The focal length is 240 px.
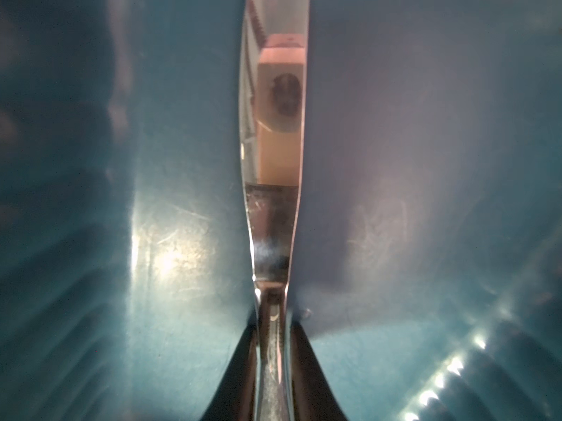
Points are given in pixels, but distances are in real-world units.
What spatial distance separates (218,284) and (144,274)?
0.025m

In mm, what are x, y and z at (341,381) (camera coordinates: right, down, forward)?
(26, 68, 104)

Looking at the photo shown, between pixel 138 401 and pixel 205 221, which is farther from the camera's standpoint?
pixel 138 401

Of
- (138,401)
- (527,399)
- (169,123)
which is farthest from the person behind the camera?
(138,401)

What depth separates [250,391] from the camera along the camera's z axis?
72 mm

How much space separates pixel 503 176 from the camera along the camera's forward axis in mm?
68

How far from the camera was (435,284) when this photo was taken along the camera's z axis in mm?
85

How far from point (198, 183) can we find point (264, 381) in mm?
75

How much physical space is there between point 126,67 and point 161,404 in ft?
0.430

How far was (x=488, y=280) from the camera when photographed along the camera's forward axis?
8.4 centimetres

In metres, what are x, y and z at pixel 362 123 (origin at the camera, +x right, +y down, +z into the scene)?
(0.021, -0.021, 0.062)

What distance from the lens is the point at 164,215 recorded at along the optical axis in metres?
0.071

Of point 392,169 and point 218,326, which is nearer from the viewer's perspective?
point 392,169

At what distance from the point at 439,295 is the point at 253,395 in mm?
72

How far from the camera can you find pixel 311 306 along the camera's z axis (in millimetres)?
87

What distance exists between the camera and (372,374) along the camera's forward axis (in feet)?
0.336

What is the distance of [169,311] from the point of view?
87 mm
